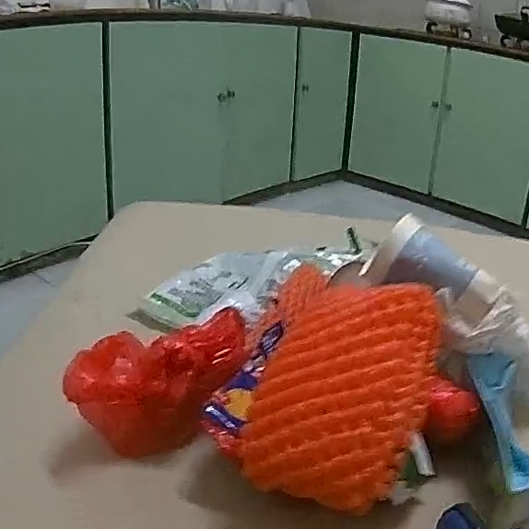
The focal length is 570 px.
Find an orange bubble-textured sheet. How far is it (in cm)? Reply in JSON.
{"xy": [336, 413], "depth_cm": 22.2}
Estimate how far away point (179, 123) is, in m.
1.78
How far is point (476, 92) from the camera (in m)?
1.94
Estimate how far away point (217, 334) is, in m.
0.31
